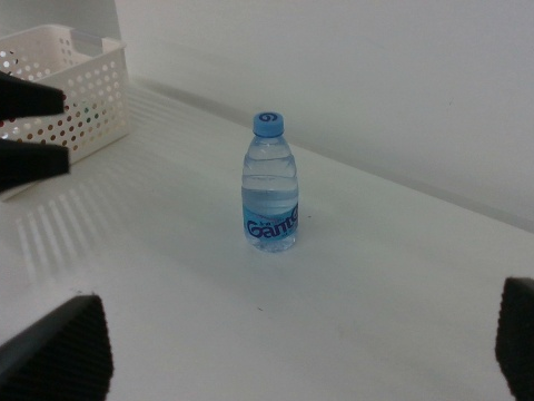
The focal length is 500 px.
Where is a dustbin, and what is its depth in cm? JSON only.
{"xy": [63, 78], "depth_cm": 68.9}
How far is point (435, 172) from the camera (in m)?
0.726
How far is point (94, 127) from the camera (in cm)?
76.6
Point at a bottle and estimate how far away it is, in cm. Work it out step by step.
Pixel: (269, 184)
Edges: (241, 181), (297, 181)
Size in the image = 297 - 241 = 56 px
Physical size: about 6.2 cm
Distance from the camera = focal length * physical size / size in the image = 500 * 6.2 / 56 = 55.4 cm
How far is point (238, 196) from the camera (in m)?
0.695
